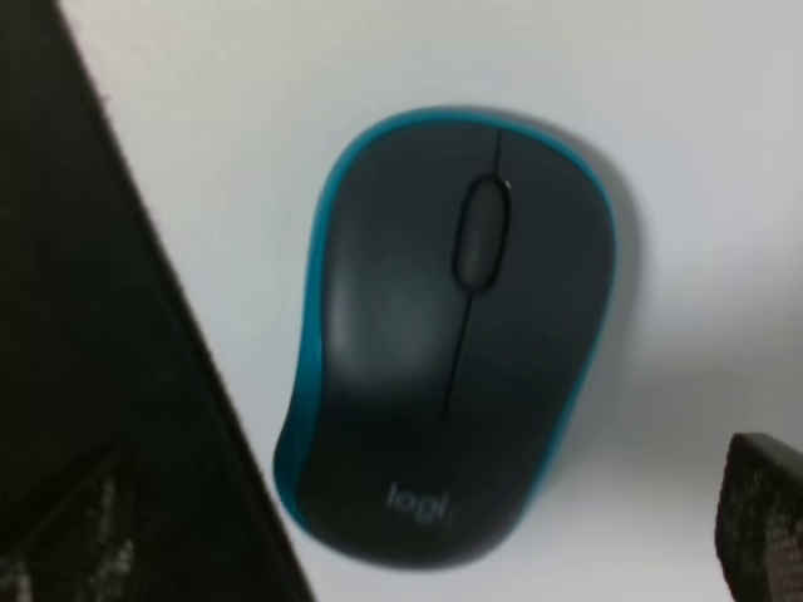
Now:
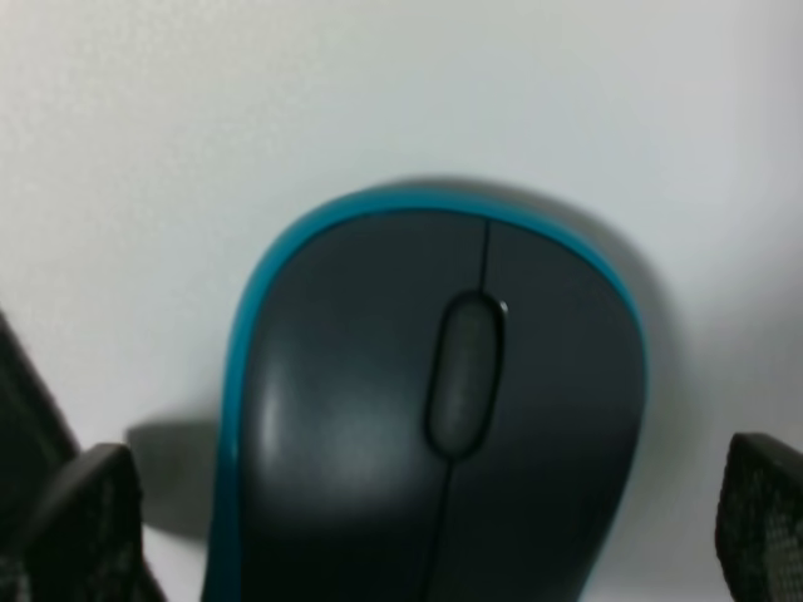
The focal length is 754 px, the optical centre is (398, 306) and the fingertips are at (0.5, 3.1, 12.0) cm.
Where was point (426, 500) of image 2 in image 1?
[451, 325]
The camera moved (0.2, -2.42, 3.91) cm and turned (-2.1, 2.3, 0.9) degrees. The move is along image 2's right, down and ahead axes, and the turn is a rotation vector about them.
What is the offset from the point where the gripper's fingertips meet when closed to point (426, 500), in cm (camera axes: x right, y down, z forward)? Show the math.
Match in image 1: (451, 325)
Lens distortion: small
Without the rotation = (451, 325) rotated by (2.1, -2.3, -0.9) degrees = (421, 297)
Disparity in y = 297 - 500 = -203 px
Pixels from centre = 297 - 306 = -9 px
Depth = (focal length · move down - pixels from centre · move ahead) / disparity = (754 · (-2.42) - (-9) · 3.91) / (-203) = (-1824.68 - (-35.19)) / (-203) = -1789.49 / (-203) = 8.8 cm
Right of the camera = (x - centre x) · depth / focal length = (426 - 398) · 8.8 / 754 = 0.3 cm
Down from the camera = (y - centre y) · depth / focal length = (500 - 306) · 8.8 / 754 = 2.3 cm
Offset = (right, down, depth) - fingertips = (0.3, 2.3, 8.8) - (0.5, 3.1, 12.0) = (-0.2, -0.8, -3.2) cm
Between the fingers? no
